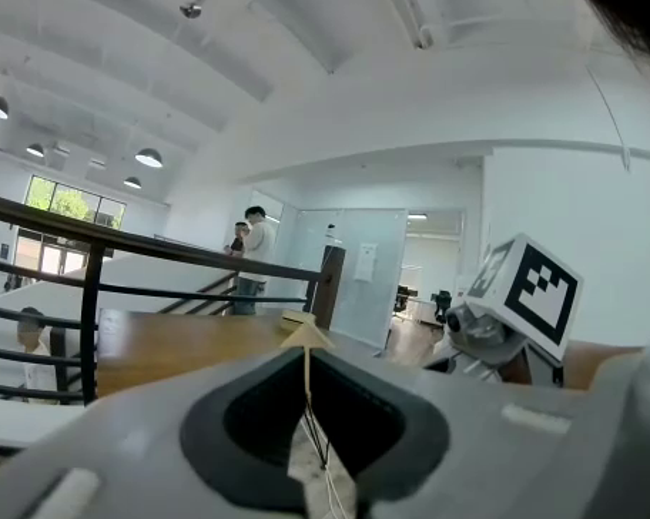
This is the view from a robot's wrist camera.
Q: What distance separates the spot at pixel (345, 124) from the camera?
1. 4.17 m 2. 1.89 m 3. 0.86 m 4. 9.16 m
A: 2. 1.89 m
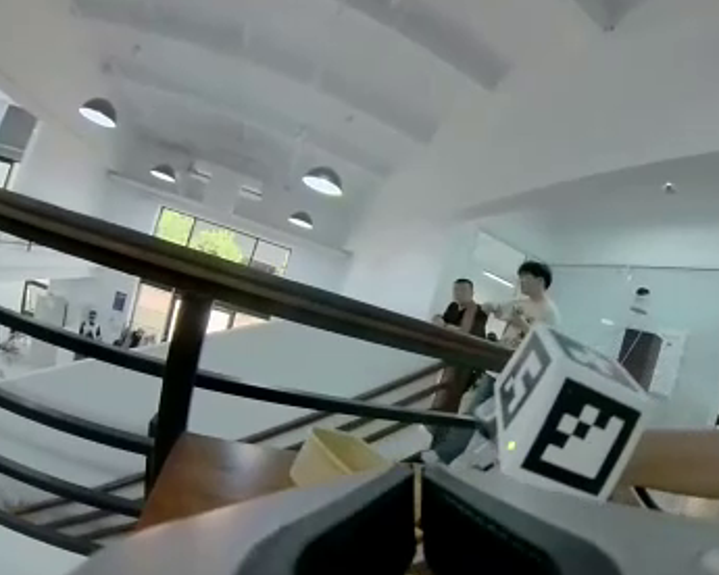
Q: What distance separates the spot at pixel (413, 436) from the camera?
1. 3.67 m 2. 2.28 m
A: 2. 2.28 m
